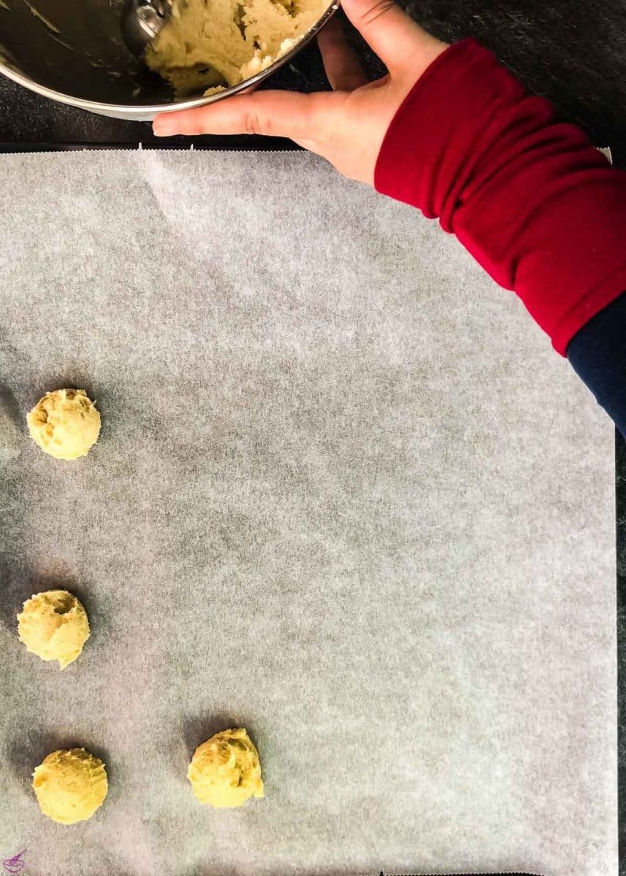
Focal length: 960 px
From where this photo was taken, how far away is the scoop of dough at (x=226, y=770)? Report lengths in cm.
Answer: Somewhere near 46.4 centimeters.
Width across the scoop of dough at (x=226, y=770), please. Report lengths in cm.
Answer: 3.6 centimeters, roughly.
